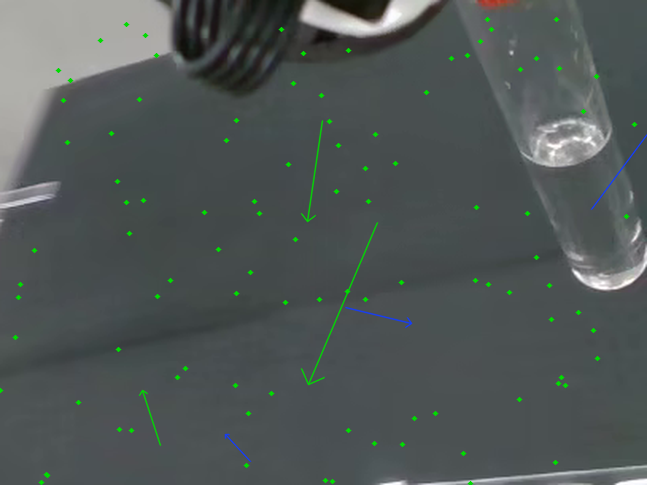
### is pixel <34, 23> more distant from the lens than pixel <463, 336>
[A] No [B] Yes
[B]

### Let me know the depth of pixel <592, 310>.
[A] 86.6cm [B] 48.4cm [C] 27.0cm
[B]

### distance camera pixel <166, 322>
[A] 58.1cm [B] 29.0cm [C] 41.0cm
[A]

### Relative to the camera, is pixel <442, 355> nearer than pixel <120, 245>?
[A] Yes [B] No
[A]

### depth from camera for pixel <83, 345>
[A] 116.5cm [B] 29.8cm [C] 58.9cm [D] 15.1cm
[C]

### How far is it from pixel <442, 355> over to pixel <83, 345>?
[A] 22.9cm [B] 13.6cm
[A]

